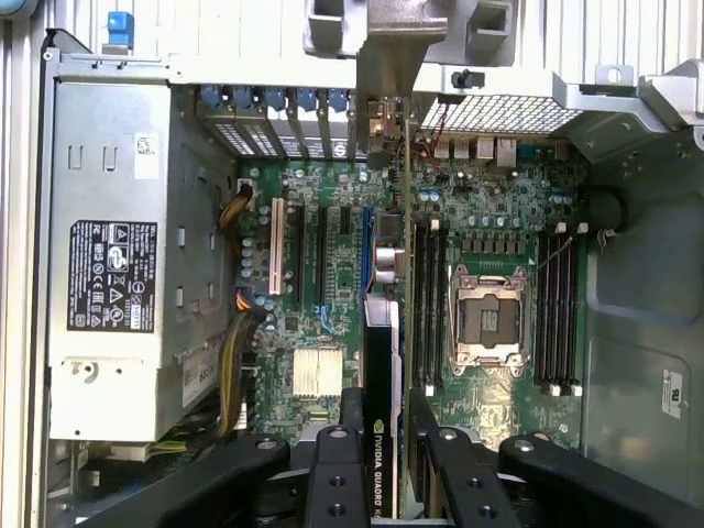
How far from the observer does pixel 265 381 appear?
39.8 centimetres

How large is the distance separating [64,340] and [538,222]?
382 mm

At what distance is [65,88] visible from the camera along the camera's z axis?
0.25 meters

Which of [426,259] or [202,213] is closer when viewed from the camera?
[202,213]

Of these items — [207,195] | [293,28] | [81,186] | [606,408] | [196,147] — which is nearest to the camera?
[81,186]

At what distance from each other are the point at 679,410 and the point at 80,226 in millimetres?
397

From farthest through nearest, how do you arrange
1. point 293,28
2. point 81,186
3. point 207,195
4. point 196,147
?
point 293,28 → point 207,195 → point 196,147 → point 81,186

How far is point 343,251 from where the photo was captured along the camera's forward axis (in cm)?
39.7

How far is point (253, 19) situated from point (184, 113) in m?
0.20

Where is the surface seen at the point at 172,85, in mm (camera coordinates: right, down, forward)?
(-105, -106, 250)

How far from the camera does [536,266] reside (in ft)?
1.32

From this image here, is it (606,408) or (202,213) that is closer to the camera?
(202,213)

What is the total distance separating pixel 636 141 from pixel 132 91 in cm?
32.5

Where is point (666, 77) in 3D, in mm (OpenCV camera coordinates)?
(187, -114, 257)

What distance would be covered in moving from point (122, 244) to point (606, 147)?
1.127 feet

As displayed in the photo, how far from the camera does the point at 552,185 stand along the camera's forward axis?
40.2 cm

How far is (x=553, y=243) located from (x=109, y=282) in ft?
1.19

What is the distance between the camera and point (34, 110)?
40.1 centimetres

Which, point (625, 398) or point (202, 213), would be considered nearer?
point (202, 213)

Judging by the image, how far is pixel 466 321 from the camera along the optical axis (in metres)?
0.40

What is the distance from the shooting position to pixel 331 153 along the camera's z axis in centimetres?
37.5

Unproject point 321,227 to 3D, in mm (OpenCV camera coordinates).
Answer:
(-28, -37, 394)

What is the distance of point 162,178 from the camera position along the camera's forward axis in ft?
0.83
